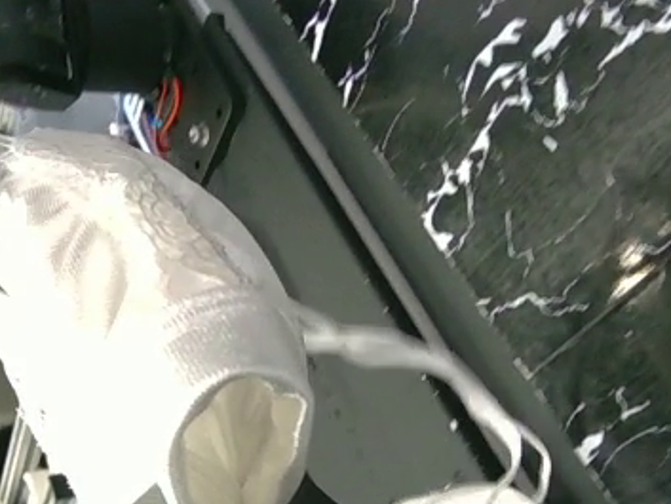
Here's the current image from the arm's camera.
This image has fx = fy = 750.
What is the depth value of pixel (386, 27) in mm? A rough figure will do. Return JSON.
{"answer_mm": 342}
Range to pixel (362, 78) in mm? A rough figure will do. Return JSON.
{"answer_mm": 357}
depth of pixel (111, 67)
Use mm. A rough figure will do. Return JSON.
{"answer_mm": 455}
